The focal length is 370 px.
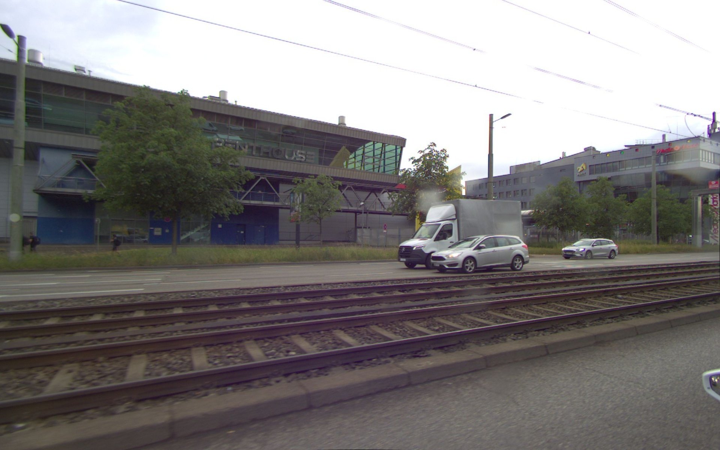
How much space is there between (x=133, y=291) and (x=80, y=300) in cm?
95

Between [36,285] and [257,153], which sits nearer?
[36,285]

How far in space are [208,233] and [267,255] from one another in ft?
70.8

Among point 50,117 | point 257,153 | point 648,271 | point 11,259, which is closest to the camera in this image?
point 648,271

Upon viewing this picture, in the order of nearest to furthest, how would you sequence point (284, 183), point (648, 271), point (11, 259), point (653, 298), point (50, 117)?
1. point (653, 298)
2. point (648, 271)
3. point (11, 259)
4. point (50, 117)
5. point (284, 183)

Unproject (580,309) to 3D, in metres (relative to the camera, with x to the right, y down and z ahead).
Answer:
(3.79, 1.37, 6.41)

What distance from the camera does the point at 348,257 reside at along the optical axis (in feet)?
79.5

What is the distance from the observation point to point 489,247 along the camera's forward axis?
14.8m

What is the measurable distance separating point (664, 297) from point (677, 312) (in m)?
2.05

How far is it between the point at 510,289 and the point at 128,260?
2021 cm

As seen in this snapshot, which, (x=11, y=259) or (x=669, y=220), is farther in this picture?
(x=669, y=220)

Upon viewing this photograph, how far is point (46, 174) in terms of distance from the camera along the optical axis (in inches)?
1340

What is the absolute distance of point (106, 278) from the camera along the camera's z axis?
12462 mm

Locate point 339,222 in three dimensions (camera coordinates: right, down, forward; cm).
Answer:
(-348, -79, 5423)

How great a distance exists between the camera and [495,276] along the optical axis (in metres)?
11.9

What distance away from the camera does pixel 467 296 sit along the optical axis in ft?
26.4

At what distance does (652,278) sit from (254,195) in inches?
1569

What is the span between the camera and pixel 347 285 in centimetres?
942

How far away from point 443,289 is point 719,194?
180 feet

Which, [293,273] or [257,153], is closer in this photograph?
[293,273]

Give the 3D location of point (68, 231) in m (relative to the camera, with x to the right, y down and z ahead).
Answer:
(-27.81, 0.34, 34.82)

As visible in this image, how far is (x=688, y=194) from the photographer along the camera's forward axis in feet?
152

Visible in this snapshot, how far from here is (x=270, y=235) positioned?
4521cm
